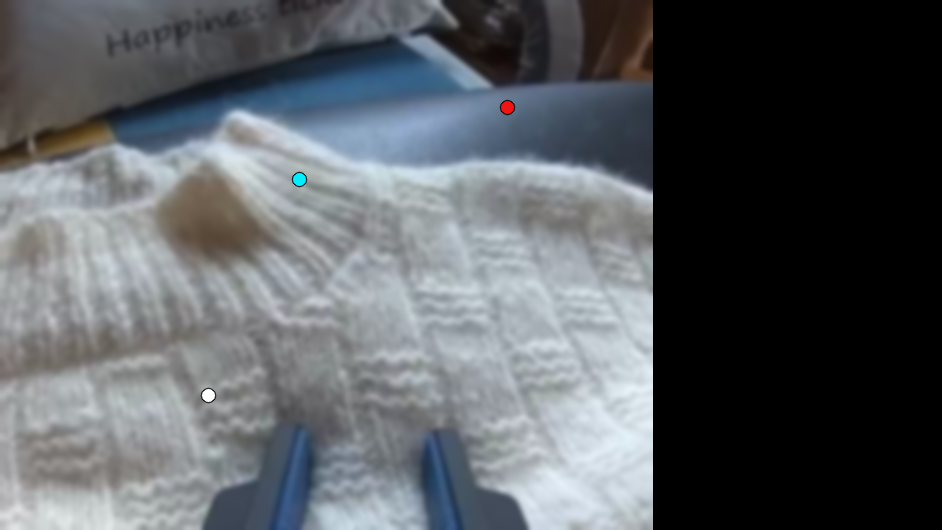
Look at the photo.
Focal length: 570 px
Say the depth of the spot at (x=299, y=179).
15.3 centimetres
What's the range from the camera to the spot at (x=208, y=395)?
11.9 centimetres
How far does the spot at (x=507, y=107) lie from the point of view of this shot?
24.3 centimetres
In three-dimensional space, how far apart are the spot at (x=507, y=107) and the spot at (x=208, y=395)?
19.2 centimetres
